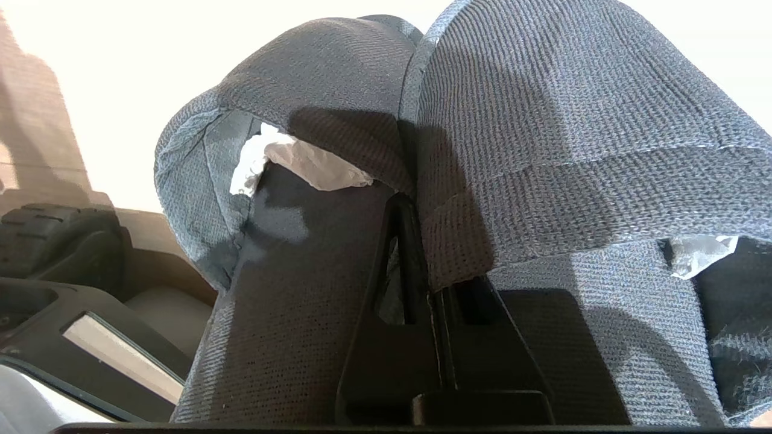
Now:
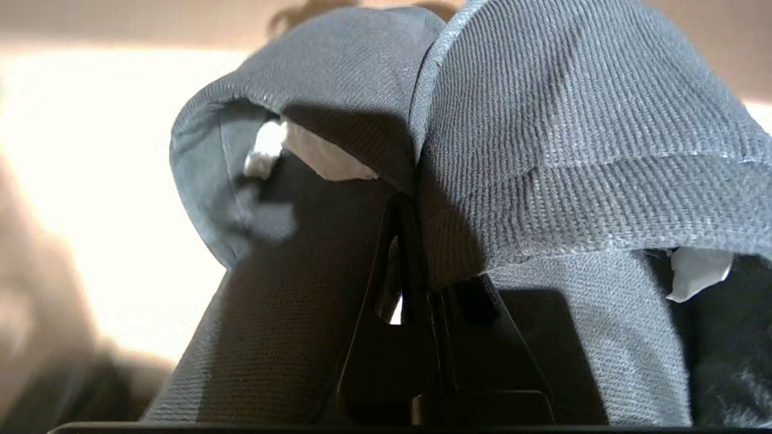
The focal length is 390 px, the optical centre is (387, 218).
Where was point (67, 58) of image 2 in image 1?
out of view
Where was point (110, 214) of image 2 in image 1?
[101, 16]
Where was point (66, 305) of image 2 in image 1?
[57, 133]
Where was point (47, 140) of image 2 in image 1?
out of view
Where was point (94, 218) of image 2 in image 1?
[84, 20]
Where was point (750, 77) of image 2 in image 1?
out of view
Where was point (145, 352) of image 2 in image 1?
[144, 197]
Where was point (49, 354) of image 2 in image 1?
[42, 192]
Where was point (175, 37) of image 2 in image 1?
out of view
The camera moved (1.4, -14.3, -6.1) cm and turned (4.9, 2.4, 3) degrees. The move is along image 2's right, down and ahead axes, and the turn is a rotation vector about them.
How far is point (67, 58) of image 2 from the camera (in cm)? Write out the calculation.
In image 1: out of view, so can't triangulate
Estimated depth ≈ 38.0 cm
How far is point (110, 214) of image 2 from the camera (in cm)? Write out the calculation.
In image 1: (101, 16)
Lens distortion: small
With the camera's turn undone = (101, 16) rotated by (-4.9, -2.4, -3) degrees = (77, 66)
Disparity in y = 66 - 214 = -148 px
Pixels from centre = 66 - 218 = -152 px
Depth = (focal length × move down - pixels from centre × move ahead) / disparity = (390 × (-14.3) - (-152) × (-6.1)) / (-148) = (-5577 - 927.2) / (-148) = -6504.2 / (-148) = 43.9 cm
